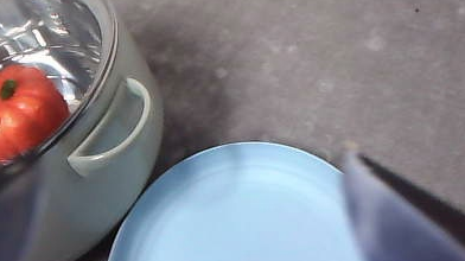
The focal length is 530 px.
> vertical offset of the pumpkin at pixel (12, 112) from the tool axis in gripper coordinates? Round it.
down 0.11 meters
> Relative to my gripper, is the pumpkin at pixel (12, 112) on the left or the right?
left
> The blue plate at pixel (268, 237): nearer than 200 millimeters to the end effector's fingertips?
no
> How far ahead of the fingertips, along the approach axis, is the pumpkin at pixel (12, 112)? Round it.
0.25 meters
